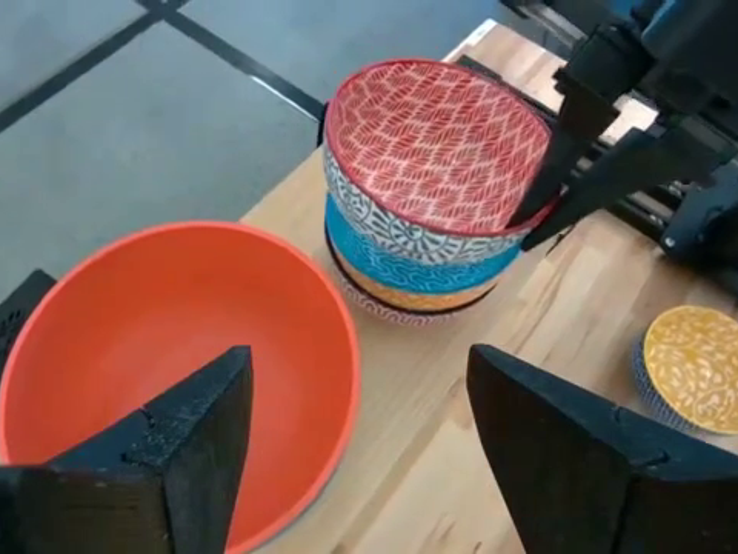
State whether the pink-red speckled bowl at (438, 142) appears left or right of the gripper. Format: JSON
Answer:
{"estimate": "right"}
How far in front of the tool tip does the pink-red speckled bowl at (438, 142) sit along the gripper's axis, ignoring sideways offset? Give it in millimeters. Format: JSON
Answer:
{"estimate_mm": 221}
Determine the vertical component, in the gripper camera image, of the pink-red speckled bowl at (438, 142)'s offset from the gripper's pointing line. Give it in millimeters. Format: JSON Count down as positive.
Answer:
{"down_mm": -31}
